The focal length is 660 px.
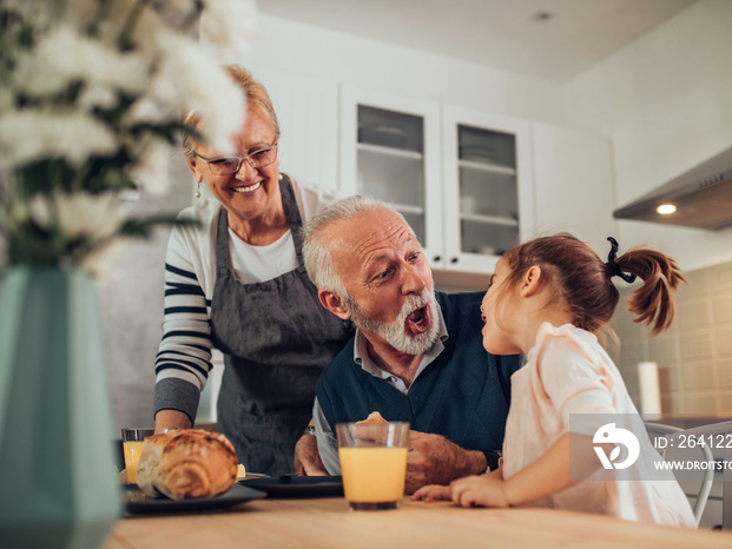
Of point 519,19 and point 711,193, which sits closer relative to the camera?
point 711,193

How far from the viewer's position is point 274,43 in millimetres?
3520

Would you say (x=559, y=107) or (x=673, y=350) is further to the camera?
(x=559, y=107)

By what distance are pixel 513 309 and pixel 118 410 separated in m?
1.93

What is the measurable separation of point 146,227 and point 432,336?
107 centimetres

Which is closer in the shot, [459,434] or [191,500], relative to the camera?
[191,500]

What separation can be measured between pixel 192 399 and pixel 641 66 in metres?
3.20

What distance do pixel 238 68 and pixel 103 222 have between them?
1.38 metres

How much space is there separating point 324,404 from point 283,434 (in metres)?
0.40

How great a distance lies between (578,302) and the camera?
49.2 inches

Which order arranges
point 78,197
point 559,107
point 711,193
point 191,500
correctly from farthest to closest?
point 559,107 → point 711,193 → point 191,500 → point 78,197

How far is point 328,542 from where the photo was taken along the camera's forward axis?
0.54 meters

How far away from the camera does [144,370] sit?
108 inches

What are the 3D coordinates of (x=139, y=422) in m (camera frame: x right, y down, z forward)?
(-0.91, 0.60, 2.68)

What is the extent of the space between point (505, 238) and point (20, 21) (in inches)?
131

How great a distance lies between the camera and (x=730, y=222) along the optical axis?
3.03m

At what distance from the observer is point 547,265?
4.23 ft

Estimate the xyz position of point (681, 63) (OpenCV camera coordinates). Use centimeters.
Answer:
(167, -112, 344)

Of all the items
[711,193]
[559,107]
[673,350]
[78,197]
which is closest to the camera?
[78,197]

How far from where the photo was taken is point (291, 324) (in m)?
1.77

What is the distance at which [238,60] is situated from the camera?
127 inches

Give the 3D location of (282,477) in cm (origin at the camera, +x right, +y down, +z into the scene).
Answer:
(-12, 29, 95)

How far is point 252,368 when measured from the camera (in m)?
1.89
